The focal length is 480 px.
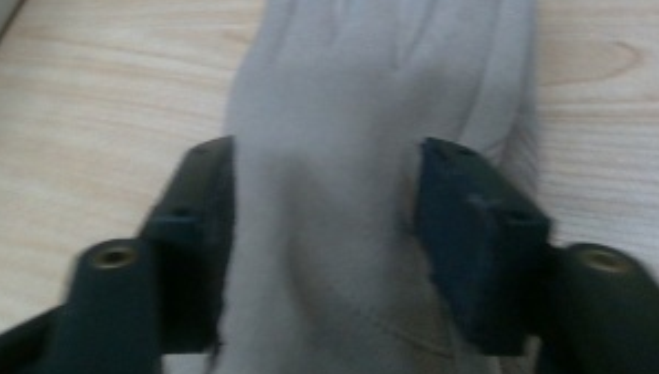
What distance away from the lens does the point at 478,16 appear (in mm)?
148

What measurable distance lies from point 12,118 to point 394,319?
0.598ft

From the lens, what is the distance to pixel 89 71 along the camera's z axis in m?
0.194

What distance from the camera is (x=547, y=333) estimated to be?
0.075 m

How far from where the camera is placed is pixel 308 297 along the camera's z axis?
11.9 centimetres

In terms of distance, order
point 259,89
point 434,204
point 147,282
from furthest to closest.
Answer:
point 259,89 > point 434,204 > point 147,282

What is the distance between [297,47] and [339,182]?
6.2 centimetres

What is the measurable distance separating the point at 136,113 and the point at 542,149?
0.463 ft

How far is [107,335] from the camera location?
5.5cm

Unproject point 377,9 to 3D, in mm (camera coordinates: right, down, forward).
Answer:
(16, -60, 162)

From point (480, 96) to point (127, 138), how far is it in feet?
0.410

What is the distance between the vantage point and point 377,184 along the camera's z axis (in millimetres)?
130

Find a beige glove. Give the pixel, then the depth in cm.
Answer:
[388, 36], 15.8 cm

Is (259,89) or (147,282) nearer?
(147,282)

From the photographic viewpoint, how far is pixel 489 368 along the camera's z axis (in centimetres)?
9.8

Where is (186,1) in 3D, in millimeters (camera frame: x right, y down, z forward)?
(-62, -81, 200)

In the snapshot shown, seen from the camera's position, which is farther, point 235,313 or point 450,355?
point 235,313

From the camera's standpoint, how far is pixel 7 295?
0.518 ft
